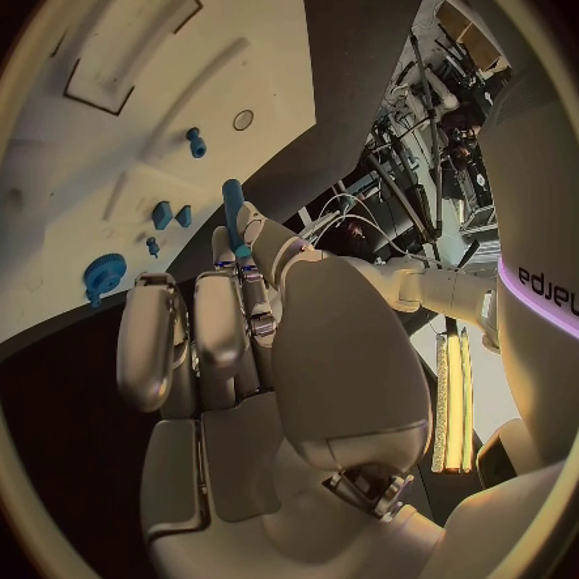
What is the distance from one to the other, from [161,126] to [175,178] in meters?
0.060

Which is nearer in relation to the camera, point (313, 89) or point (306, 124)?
point (313, 89)

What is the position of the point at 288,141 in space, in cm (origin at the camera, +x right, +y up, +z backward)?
(-0.2, 17.5, -22.7)

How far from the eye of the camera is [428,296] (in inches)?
14.43

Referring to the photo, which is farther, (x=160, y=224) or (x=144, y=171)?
(x=160, y=224)

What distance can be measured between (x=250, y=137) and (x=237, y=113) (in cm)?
4.3

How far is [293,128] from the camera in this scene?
0.205 meters

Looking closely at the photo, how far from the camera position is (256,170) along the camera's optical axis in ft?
0.815

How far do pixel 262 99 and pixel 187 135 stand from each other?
0.248 ft

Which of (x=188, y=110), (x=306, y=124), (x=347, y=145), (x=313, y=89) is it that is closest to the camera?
(x=188, y=110)

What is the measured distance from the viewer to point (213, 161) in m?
0.167

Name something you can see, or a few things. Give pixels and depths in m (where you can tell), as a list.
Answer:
- board (137,106)
- short blue peg (194,140): 0.114 m
- long blue peg (231,205)

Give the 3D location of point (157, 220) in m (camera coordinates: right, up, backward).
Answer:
(-0.149, 0.062, -0.161)

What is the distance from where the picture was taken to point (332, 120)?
234 millimetres

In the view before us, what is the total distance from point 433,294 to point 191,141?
51.4cm

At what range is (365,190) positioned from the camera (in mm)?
1296

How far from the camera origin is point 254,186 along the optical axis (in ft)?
0.957

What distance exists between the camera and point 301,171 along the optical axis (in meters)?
0.353
